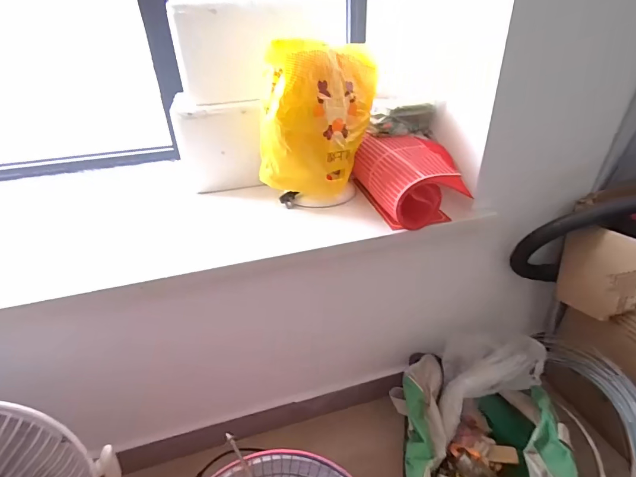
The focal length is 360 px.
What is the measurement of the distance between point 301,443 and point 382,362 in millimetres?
300

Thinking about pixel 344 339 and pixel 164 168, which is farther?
pixel 164 168

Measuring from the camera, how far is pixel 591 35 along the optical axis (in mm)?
765

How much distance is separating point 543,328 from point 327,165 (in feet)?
2.610

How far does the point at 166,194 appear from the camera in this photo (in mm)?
1200

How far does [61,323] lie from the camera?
63.4cm

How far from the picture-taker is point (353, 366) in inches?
39.52

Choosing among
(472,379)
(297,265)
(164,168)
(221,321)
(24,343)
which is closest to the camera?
(24,343)

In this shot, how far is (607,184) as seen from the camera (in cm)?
87.1

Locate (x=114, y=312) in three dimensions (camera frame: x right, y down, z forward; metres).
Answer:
(-0.383, 0.140, 0.680)

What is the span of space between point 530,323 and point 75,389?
1.109 meters

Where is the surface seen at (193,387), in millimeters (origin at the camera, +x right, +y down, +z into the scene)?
(-284, 341, 826)

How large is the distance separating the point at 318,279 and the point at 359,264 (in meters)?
0.120

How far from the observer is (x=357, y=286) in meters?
0.999

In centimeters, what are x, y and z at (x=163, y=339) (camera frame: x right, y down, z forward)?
(-32.9, 21.4, 77.0)

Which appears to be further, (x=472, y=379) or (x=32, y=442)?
(x=472, y=379)

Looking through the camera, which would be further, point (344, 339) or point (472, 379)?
point (344, 339)

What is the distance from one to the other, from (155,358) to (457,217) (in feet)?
2.328

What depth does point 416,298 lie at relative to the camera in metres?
1.006

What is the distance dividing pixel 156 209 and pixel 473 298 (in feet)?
3.382

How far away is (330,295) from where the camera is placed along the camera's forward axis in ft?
3.254

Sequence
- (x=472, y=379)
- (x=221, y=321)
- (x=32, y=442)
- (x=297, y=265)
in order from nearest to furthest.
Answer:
(x=32, y=442) → (x=472, y=379) → (x=221, y=321) → (x=297, y=265)

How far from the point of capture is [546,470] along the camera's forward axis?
0.675m
